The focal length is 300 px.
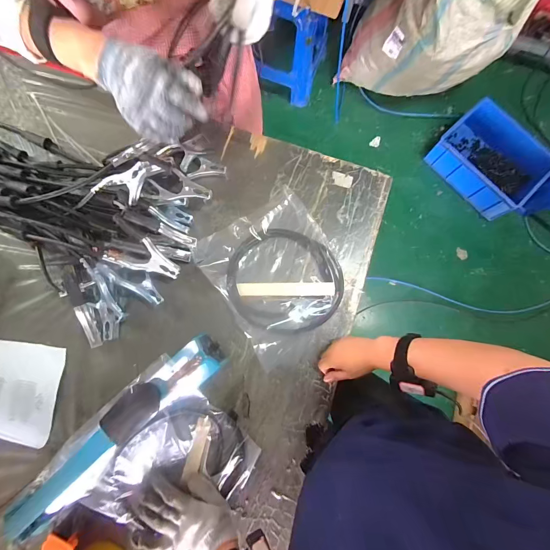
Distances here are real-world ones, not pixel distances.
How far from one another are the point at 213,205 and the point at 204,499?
546 mm

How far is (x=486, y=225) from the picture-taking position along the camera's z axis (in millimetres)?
1490

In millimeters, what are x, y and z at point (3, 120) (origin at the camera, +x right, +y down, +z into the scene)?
(-590, -336, 654)

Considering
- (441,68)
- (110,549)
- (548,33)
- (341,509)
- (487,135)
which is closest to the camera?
(341,509)

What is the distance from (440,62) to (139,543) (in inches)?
65.81

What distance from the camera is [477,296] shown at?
1.52 m

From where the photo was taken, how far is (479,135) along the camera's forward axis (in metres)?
1.53

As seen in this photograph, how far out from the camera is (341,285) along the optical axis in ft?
1.98

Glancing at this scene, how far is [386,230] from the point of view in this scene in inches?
60.51

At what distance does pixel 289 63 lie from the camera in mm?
1426

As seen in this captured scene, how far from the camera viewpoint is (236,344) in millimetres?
599

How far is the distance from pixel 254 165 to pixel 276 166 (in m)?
0.05

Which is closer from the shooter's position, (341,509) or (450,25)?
(341,509)

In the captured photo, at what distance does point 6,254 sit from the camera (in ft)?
1.97

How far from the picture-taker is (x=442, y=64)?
1.17m

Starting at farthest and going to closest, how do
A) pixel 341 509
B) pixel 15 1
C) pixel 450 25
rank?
pixel 450 25 > pixel 15 1 > pixel 341 509

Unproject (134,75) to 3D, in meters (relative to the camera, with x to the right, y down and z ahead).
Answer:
(-0.167, -0.236, 0.357)

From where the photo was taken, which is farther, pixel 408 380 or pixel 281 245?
pixel 281 245

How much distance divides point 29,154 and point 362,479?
83.5 cm

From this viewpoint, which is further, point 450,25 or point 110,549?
point 450,25

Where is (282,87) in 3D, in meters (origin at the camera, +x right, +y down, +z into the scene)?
(0.037, -0.935, 1.500)

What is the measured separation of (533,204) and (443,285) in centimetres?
63.6

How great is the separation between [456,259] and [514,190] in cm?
50.0
